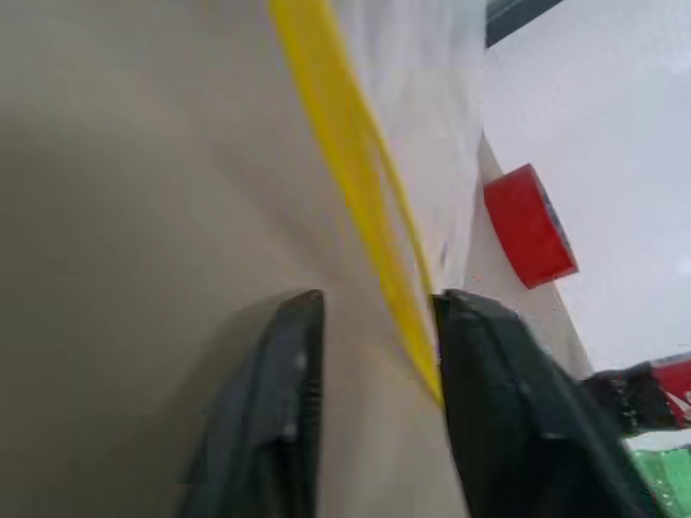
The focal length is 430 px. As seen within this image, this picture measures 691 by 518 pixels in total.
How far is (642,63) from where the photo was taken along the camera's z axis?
63.2cm

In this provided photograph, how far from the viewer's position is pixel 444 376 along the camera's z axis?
0.275ft

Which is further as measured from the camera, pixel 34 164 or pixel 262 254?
pixel 262 254

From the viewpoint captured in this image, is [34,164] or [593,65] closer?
[34,164]

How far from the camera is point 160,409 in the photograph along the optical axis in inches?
2.63

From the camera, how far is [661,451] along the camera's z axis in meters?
0.375

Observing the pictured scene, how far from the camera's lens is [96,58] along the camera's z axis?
80 millimetres

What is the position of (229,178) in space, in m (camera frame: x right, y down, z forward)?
(-0.026, -0.018, 0.099)

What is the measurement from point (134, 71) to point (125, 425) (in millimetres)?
69

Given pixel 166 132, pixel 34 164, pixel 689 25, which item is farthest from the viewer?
pixel 689 25

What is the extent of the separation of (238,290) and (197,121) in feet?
0.132

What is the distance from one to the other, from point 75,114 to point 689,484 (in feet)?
1.583

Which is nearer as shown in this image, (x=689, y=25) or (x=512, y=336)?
(x=512, y=336)

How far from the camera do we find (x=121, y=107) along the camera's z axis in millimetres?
81

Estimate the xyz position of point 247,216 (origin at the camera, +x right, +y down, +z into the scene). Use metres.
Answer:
(-0.022, -0.010, 0.100)

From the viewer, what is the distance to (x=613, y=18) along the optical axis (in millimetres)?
638

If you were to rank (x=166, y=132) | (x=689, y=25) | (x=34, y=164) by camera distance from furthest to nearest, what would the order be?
(x=689, y=25), (x=166, y=132), (x=34, y=164)

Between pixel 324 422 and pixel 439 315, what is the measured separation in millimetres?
32

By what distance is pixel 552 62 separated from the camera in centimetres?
68.0

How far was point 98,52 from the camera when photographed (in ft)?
0.266

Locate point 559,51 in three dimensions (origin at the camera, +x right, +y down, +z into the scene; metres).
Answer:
(0.352, -0.333, 0.674)

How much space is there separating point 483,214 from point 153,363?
322 mm
